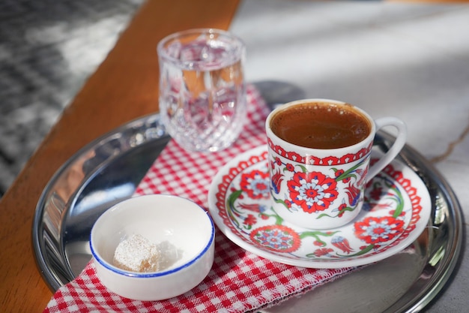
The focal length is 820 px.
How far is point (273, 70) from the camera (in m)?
0.628
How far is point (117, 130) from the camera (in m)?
0.534
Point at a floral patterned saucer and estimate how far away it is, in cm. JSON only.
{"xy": [316, 246], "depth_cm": 42.9}
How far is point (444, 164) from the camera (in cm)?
50.3
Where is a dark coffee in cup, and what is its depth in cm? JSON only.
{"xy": [321, 125], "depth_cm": 45.1}
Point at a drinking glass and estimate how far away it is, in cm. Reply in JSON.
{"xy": [202, 88], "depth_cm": 51.0}
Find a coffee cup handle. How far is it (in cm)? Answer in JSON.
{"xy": [393, 147], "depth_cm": 45.0}
